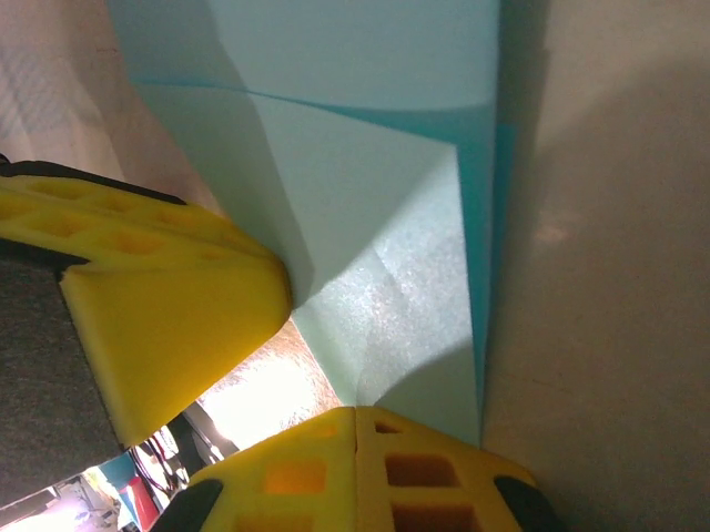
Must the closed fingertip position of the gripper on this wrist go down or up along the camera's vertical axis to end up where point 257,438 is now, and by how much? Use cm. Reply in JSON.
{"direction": "down", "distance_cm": 2.7}

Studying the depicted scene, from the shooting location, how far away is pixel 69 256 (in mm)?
68

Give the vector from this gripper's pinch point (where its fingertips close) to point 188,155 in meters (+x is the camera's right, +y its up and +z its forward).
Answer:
(-0.041, 0.062, 0.013)

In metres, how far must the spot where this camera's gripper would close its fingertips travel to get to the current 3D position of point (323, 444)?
0.020

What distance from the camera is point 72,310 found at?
65mm

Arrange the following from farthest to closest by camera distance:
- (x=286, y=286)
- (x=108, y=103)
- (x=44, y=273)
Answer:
1. (x=108, y=103)
2. (x=286, y=286)
3. (x=44, y=273)

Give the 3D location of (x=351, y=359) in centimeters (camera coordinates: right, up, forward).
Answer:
(0.0, -1.8, 8.7)

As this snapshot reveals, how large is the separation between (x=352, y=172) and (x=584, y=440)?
0.048 meters

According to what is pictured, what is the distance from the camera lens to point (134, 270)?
0.069 metres

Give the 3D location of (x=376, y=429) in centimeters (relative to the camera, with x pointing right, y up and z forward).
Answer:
(0.5, -3.0, 8.1)

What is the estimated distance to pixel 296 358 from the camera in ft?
0.353

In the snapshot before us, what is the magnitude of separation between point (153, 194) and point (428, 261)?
0.253 feet

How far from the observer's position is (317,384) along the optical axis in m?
0.104

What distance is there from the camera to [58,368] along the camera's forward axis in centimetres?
6.9

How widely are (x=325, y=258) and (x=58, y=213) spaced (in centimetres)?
5.1

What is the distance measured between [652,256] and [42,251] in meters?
0.081

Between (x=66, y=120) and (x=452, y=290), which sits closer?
(x=452, y=290)

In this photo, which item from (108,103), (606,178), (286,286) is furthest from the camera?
(108,103)

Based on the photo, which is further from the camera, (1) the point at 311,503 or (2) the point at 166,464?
(2) the point at 166,464

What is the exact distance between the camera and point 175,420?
24.8 cm

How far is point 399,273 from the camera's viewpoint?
0.067 m

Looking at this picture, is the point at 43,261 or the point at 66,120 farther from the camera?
the point at 66,120

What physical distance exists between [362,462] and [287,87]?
6.0 centimetres

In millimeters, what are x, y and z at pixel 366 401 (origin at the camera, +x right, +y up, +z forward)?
(3, -28, 89)

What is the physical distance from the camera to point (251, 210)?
0.093 metres

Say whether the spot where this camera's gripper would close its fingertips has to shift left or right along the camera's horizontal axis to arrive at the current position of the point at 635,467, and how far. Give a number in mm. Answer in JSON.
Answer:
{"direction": "right", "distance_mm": 32}

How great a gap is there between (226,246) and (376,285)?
0.113ft
